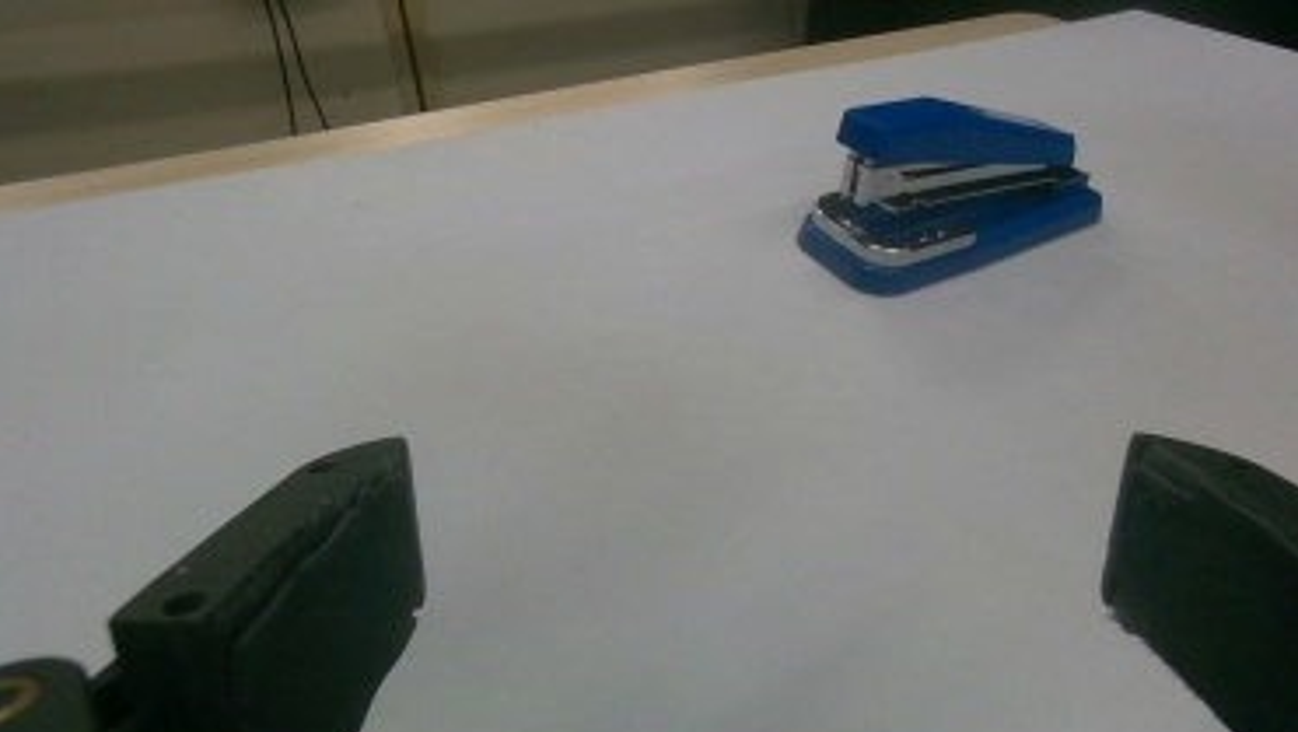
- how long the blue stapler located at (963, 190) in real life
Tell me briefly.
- My estimate is 11.7 cm.
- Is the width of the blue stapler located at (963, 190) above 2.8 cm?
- yep
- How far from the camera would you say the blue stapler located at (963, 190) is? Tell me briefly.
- It's 29.6 cm away.
